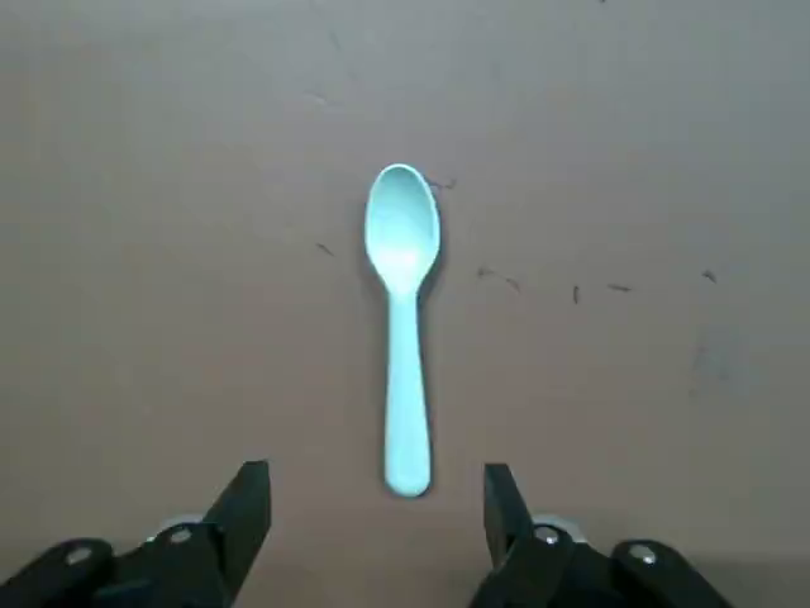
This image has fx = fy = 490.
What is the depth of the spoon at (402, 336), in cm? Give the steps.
True span ~ 15.7 cm
Edges: (402, 165), (402, 495)
Apparent span = 495 - 165 = 330 px
Depth = focal length * true span / apparent span = 490 * 15.7 / 330 = 23.3 cm
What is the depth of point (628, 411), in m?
0.221
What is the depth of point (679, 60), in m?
0.194
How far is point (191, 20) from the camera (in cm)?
22.0
